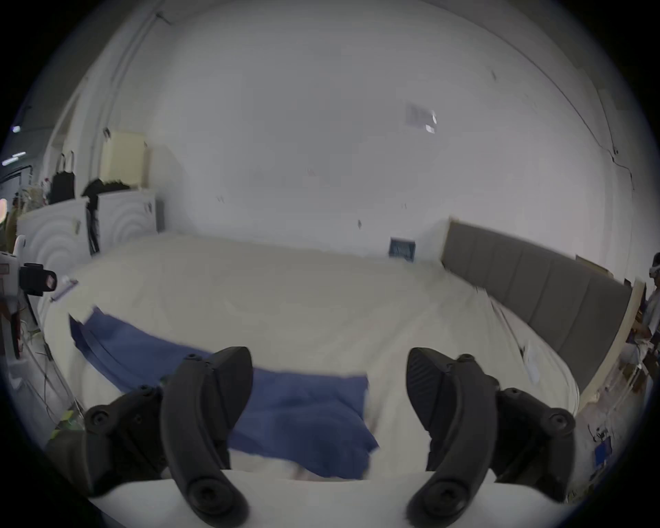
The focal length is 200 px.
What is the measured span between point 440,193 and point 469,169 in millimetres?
329

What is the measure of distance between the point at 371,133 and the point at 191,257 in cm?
123.5

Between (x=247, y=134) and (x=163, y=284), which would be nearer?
(x=163, y=284)

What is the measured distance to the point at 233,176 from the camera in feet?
3.738

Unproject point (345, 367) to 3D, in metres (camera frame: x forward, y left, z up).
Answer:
(0.353, -0.030, -0.206)

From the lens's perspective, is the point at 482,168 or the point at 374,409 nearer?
the point at 374,409

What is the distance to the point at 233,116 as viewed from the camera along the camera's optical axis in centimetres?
99.7

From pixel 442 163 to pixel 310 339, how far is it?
4.363ft

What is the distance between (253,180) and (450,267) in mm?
1346

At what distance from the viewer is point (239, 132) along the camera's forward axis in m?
1.039

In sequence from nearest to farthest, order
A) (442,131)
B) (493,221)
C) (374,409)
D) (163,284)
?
1. (374,409)
2. (163,284)
3. (442,131)
4. (493,221)

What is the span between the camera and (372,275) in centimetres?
84.4

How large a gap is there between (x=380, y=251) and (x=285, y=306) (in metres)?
0.880

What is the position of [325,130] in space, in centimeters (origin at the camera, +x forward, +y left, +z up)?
(103.6, 2.8, 83.6)

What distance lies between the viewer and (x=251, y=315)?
46.8cm

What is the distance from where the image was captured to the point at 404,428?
0.229 meters

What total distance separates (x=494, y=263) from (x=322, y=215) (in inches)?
38.96

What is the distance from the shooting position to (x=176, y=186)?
1158 mm

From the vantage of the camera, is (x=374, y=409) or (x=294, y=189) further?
(x=294, y=189)

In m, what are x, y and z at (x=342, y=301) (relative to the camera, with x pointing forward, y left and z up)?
(0.599, -0.038, -0.116)

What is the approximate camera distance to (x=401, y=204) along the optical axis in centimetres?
116.1

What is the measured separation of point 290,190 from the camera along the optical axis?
116.3 centimetres

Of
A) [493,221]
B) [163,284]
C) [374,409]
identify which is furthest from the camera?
[493,221]
